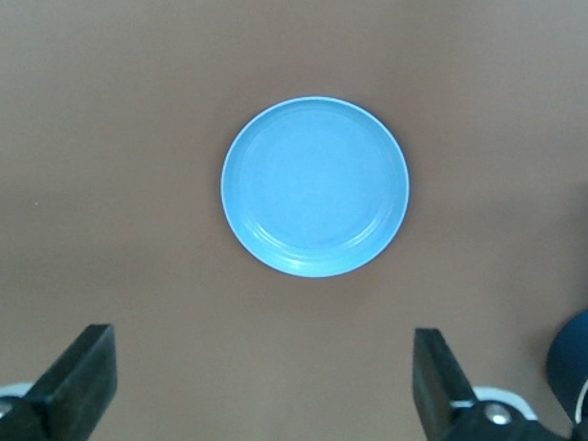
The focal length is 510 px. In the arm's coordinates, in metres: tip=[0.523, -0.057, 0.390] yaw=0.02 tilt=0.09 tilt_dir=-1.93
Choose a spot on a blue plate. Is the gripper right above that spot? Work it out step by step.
Blue plate: pixel (315, 183)
Spot straight below the gripper: (300, 140)
Gap right in the image: about 0.015 m
Gap up in the image: about -0.047 m
Image right, in the arm's axes = (cos(yaw), sin(yaw)) = (cos(0.02), sin(0.02)) = (1.000, 0.020)
Image up, in the arm's axes = (-sin(yaw), cos(yaw)) = (-0.020, 1.000)
Move = gap right * image right + gap up * image up = 0.015 * (1.000, 0.020) + (-0.047) * (-0.020, 1.000) = (0.016, -0.047) m
New position = tip + move = (0.523, -0.057) + (0.016, -0.047) = (0.539, -0.104) m
Length of the move = sqrt(0.016^2 + (-0.047)^2) = 0.050 m
Lined up (within 0.02 m)? 0.050 >= 0.02, so no
